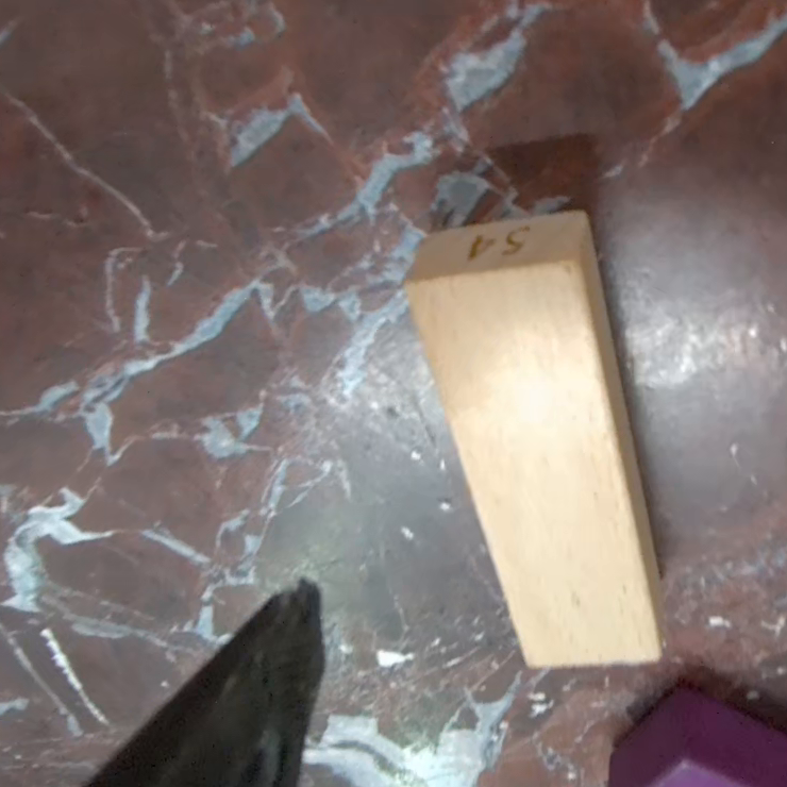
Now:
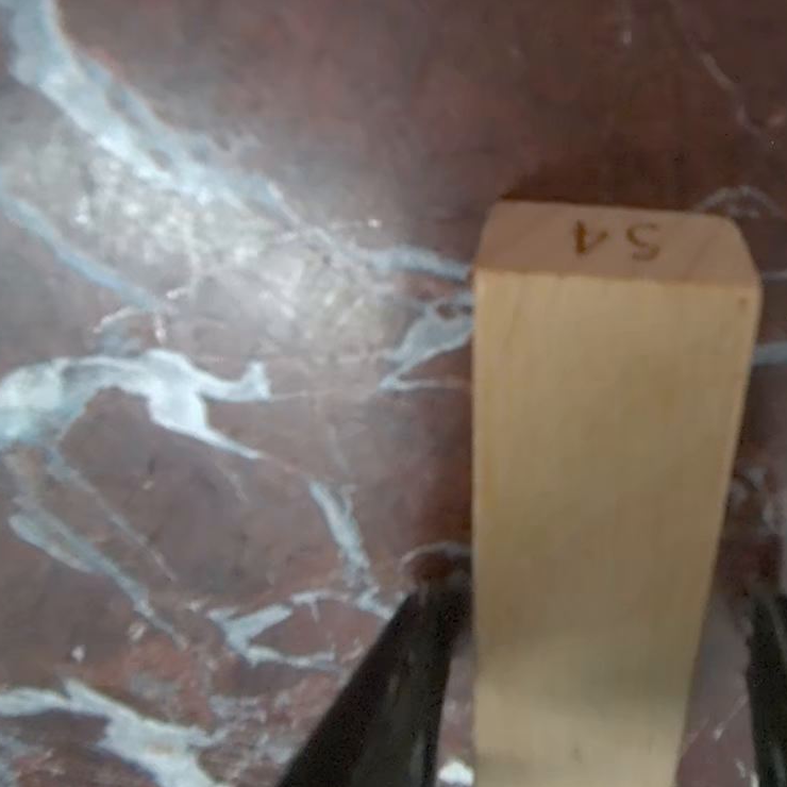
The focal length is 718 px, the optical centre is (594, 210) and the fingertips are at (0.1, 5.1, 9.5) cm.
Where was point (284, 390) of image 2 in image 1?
[84, 493]
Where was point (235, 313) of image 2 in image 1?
[33, 471]
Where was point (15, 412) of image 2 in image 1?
[23, 574]
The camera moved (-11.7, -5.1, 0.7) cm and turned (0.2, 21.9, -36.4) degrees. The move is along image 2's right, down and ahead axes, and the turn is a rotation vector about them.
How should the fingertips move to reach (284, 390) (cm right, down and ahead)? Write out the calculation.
In image 1: (84, 493)
Lens distortion: small
With the camera's turn undone = (84, 493) rotated by (-0.2, -21.9, 36.4) degrees = (-647, -22)
Disparity in x = -647 - 284 = -931 px
Pixels from centre = -647 - 594 = -1241 px
Depth = (focal length × move right - pixels from centre × move ahead) / disparity = (718 × (-11.7) - (-1241) × 0.7) / (-931) = (-8400.6 - (-868.7)) / (-931) = -7531.9 / (-931) = 8.1 cm
Right of the camera = (x - centre x) × depth / focal length = (284 - 594) × 8.1 / 718 = -3.5 cm
Down from the camera = (y - centre y) × depth / focal length = (390 - 210) × 8.1 / 718 = 2.0 cm
From the fingertips = (right, down, depth) - fingertips = (-3.5, 2.0, 8.1) - (0.1, 5.1, 9.5) = (-3.6, -3.1, -1.4) cm
Would the fingertips close on that exact spot? no
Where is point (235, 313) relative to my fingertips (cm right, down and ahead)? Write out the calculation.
In image 1: (33, 471)
Lens distortion: small
With the camera's turn undone = (33, 471) rotated by (-0.2, -21.9, 36.4) degrees = (-730, -107)
Disparity in x = -730 - 235 = -965 px
Pixels from centre = -730 - 594 = -1324 px
Depth = (focal length × move right - pixels from centre × move ahead) / disparity = (718 × (-11.7) - (-1324) × 0.7) / (-965) = (-8400.6 - (-926.8)) / (-965) = -7473.8 / (-965) = 7.7 cm
Right of the camera = (x - centre x) × depth / focal length = (235 - 594) × 7.7 / 718 = -3.9 cm
Down from the camera = (y - centre y) × depth / focal length = (313 - 210) × 7.7 / 718 = 1.1 cm
From the fingertips = (right, down, depth) - fingertips = (-3.9, 1.1, 7.7) - (0.1, 5.1, 9.5) = (-4.0, -4.0, -1.8) cm
Would the fingertips close on that exact spot? no
